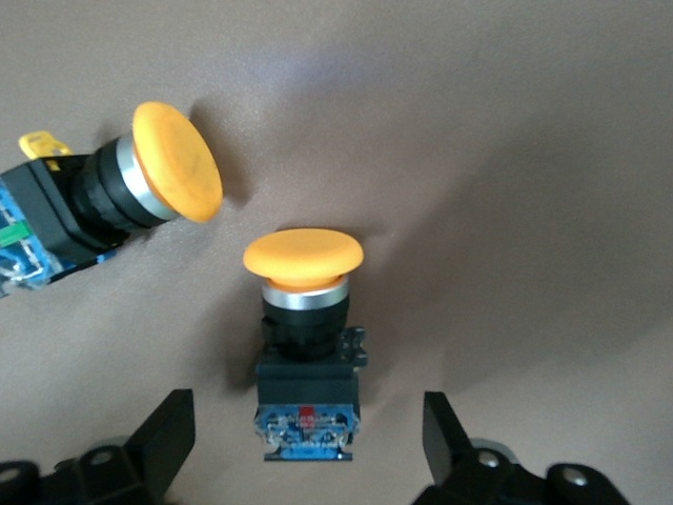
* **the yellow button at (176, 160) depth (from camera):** 12 cm.
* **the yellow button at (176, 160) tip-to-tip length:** 4 cm.
